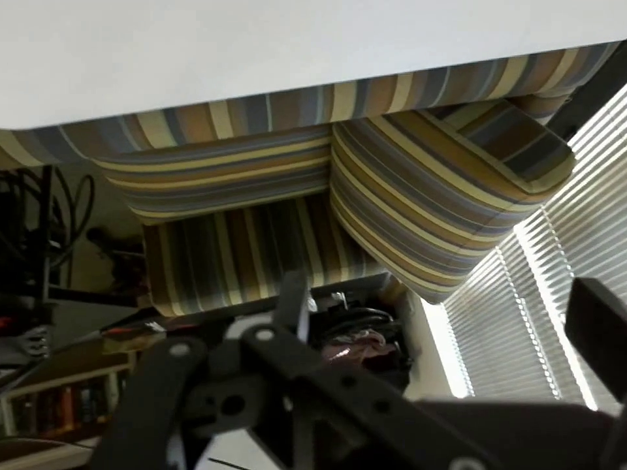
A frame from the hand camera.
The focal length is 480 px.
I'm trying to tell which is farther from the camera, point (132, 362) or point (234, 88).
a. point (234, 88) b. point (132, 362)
b.
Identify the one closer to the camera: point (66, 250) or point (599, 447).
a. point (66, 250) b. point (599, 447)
b.
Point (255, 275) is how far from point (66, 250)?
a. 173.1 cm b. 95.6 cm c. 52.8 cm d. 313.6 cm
c.
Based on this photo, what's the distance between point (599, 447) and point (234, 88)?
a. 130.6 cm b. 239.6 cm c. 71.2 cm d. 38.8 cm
d.
